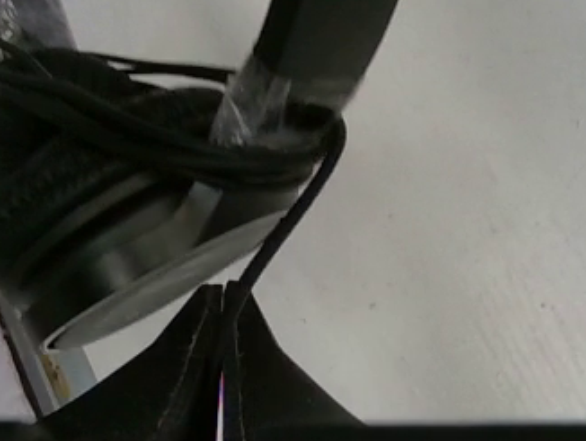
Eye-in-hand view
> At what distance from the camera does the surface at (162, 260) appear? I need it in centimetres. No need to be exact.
Roughly 14 centimetres.
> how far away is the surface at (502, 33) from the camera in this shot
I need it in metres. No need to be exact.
Around 0.33 metres.
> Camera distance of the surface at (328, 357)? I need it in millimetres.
That's 320 millimetres.
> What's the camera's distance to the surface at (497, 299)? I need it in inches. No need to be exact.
Roughly 12 inches from the viewpoint.
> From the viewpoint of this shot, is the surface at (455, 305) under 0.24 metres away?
No
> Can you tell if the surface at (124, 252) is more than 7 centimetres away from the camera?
Yes
